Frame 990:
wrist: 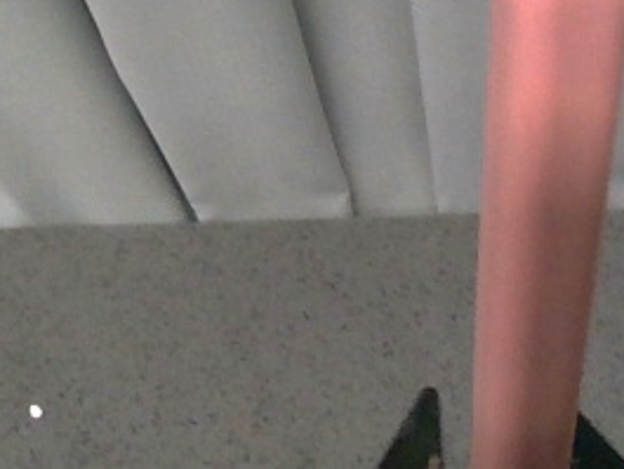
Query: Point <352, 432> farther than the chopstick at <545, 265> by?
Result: About 32.3 cm.
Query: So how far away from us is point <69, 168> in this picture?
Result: About 46.5 cm.
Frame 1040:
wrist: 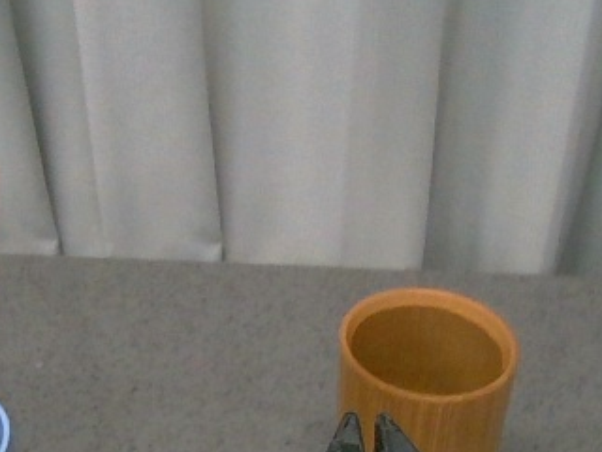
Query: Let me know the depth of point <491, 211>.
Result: About 62.7 cm.
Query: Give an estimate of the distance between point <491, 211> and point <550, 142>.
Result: About 7.9 cm.
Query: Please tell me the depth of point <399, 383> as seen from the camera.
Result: About 39.5 cm.
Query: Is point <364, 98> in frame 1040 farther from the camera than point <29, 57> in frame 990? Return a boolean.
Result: True
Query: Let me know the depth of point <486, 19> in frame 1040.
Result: About 56.2 cm.
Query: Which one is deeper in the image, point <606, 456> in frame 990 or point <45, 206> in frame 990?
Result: Point <45, 206> in frame 990.
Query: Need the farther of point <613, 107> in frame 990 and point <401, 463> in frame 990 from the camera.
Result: Point <401, 463> in frame 990.
